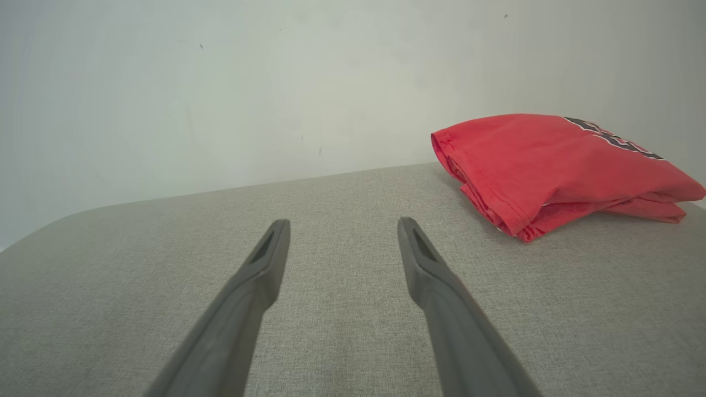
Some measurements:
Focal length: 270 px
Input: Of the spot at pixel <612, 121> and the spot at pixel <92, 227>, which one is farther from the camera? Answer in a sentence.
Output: That would be the spot at pixel <612, 121>.
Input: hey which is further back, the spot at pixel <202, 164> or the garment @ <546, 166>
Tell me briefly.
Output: Farther: the spot at pixel <202, 164>
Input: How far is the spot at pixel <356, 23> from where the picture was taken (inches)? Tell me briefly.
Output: 20 inches from the camera.
